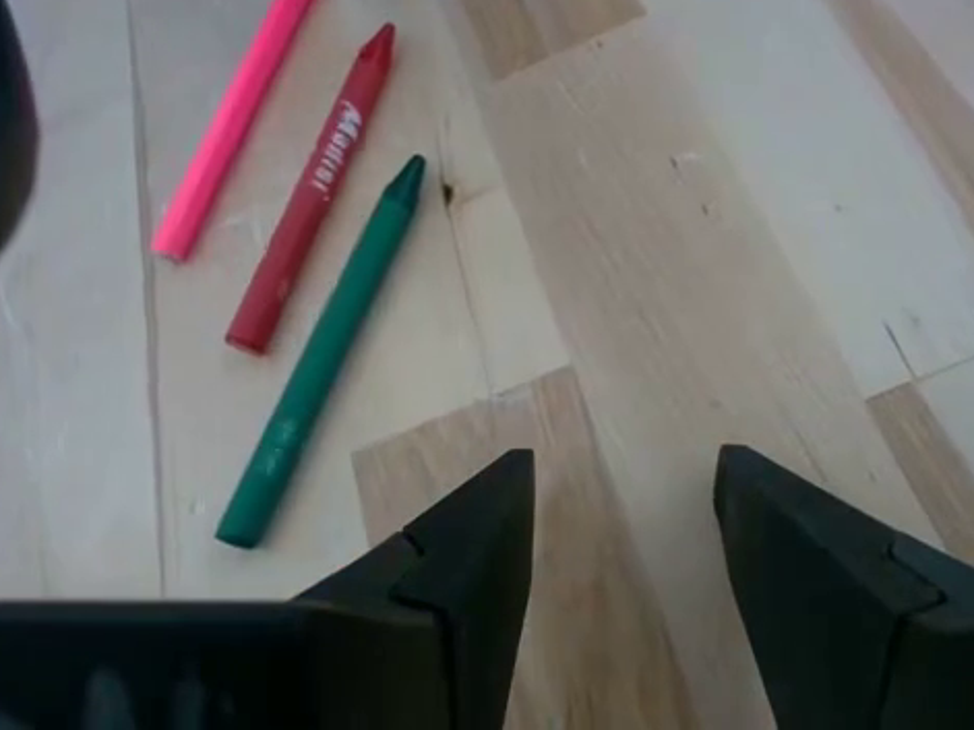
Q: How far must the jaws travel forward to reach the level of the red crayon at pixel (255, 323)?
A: Only counting the approach direction, the red crayon at pixel (255, 323) is forward of the fingertip plane by 0.04 metres.
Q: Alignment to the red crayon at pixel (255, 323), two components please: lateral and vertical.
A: To aim the arm at the red crayon at pixel (255, 323), jog it 0.08 metres to the left and 0.02 metres up.
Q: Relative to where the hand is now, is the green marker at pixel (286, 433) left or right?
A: From the hand's current position, the green marker at pixel (286, 433) is to the left.
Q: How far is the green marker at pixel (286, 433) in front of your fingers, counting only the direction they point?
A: The approach depth from the fingertips to the green marker at pixel (286, 433) is about 0.02 metres.
